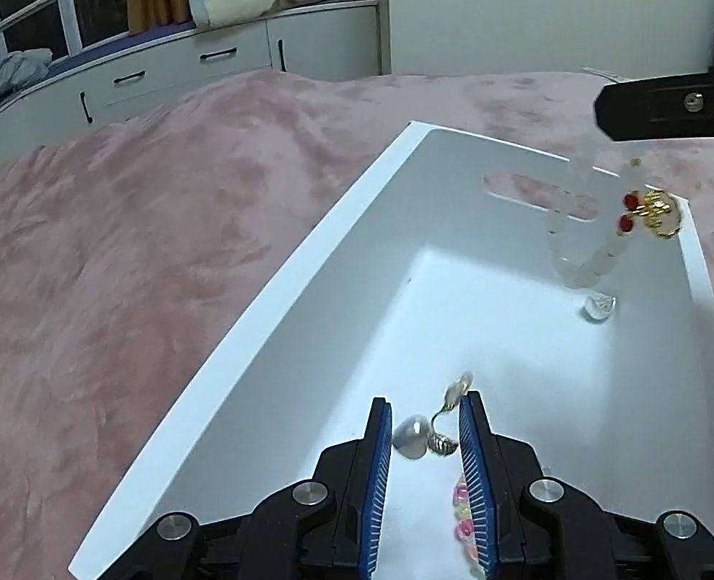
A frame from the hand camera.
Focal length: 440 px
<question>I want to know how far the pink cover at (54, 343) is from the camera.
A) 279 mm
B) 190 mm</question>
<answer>A)</answer>
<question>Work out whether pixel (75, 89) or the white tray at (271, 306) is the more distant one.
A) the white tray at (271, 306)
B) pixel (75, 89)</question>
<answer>B)</answer>
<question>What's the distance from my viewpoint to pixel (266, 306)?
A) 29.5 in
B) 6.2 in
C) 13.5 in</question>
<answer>B)</answer>
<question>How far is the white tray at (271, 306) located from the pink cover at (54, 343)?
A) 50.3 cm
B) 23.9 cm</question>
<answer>B)</answer>
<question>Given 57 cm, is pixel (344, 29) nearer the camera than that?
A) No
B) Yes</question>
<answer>A)</answer>
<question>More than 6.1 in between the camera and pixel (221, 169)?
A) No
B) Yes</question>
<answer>B)</answer>
